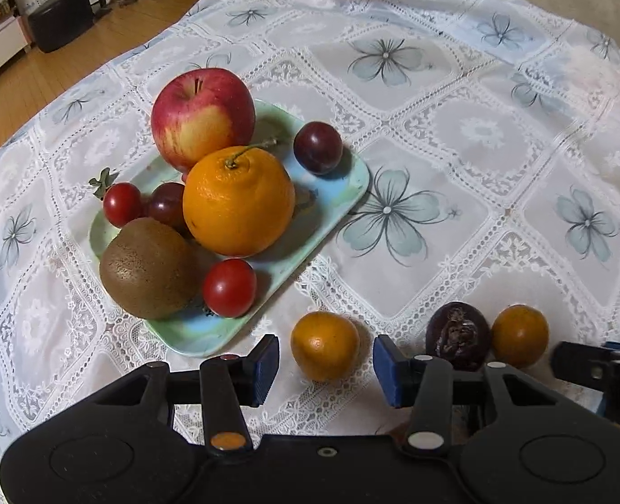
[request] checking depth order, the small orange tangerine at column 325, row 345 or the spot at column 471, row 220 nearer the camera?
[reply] small orange tangerine at column 325, row 345
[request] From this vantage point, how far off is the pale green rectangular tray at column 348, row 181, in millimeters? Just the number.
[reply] 240
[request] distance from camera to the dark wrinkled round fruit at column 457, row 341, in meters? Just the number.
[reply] 0.166
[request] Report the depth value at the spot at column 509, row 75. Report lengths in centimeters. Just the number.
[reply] 27.9
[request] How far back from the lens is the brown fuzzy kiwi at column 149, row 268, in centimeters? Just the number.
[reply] 16.8
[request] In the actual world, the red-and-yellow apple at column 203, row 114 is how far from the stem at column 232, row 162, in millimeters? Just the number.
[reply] 49
